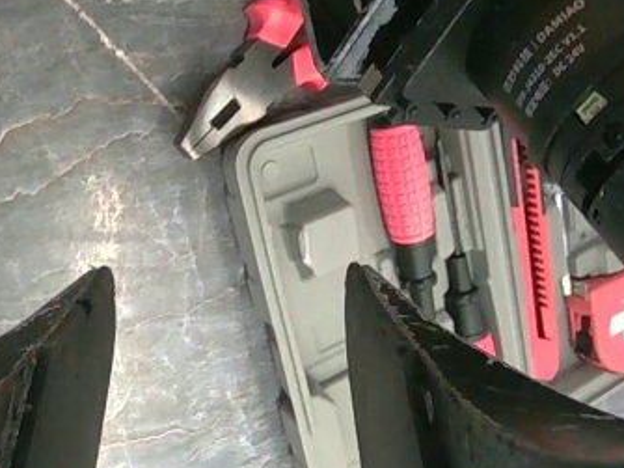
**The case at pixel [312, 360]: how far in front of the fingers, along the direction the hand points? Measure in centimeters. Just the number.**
7.4

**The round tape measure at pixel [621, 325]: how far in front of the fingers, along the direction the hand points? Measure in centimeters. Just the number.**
11.6

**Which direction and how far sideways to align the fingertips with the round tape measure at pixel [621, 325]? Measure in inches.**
right by 8.2

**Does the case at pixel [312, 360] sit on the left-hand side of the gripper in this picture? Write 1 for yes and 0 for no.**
0

